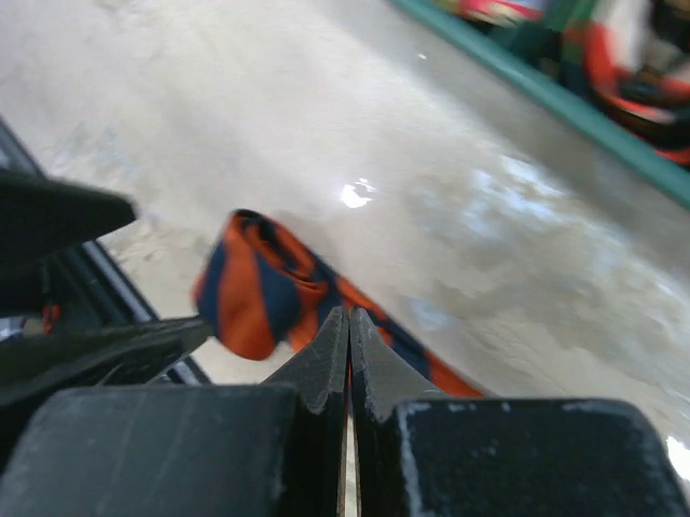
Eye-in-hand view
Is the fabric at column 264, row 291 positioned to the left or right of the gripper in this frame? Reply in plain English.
In this image, the fabric at column 264, row 291 sits on the gripper's left.
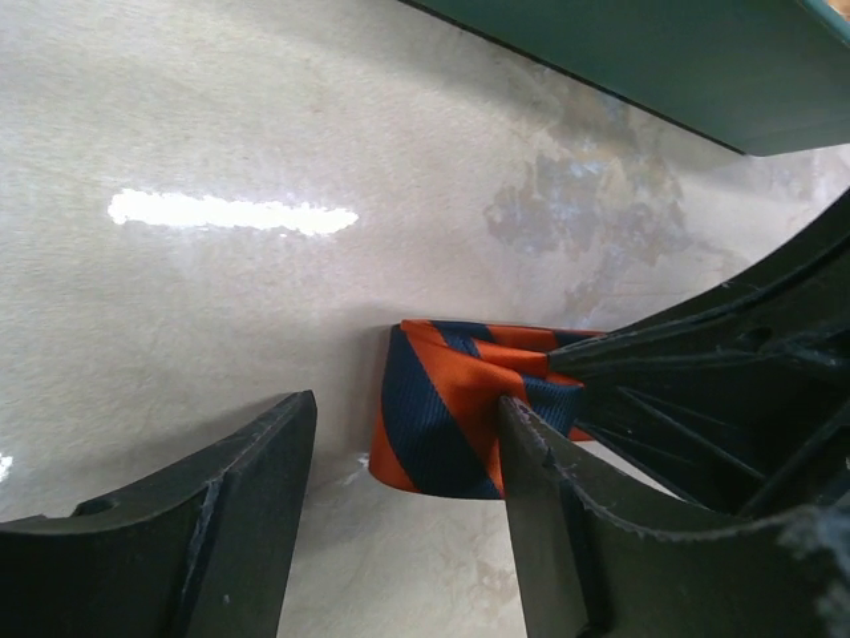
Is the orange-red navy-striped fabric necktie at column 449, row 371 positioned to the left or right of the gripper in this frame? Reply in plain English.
In this image, the orange-red navy-striped fabric necktie at column 449, row 371 sits on the gripper's right.
